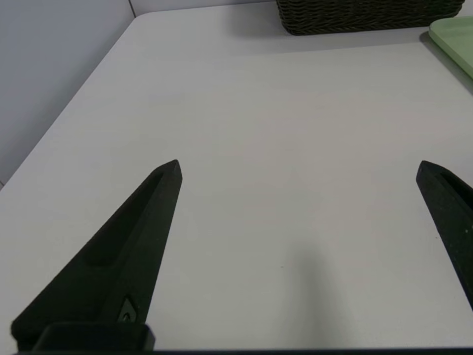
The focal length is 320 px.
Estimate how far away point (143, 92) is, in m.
0.365
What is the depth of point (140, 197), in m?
0.096
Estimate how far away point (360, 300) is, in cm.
17.9
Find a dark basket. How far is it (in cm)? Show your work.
Location: (311, 15)
Opposite edges: (280, 16), (453, 16)
Size in pixels = 453 − 280 = 173 px
Actual size ≈ 22.9 cm
Distance from the camera = focal length × actual size ÷ size in pixels = 320 × 22.9 ÷ 173 = 42.4 cm
